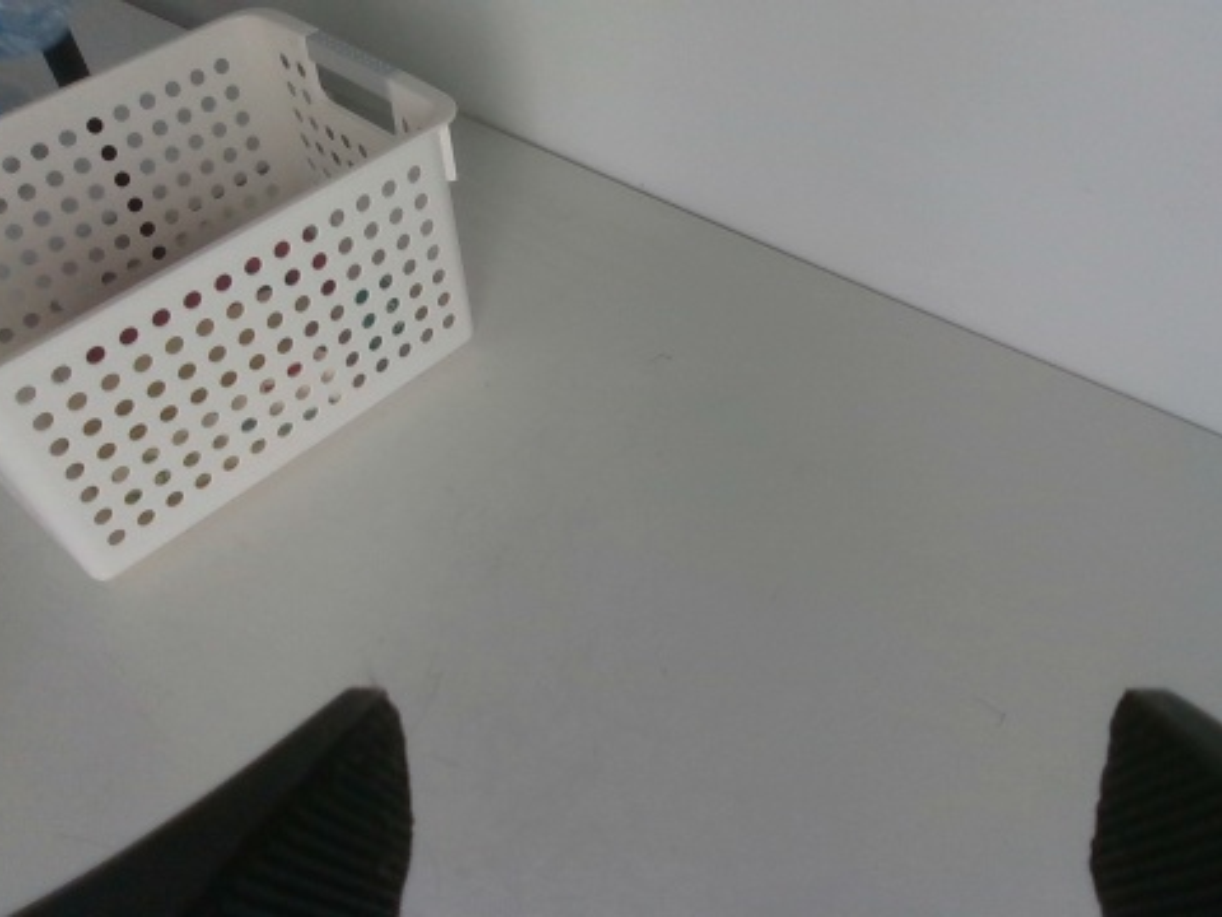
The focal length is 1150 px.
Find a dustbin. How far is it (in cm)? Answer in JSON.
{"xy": [212, 281], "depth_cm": 50.1}
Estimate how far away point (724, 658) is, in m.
0.526
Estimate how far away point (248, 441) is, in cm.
57.7
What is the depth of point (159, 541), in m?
0.578
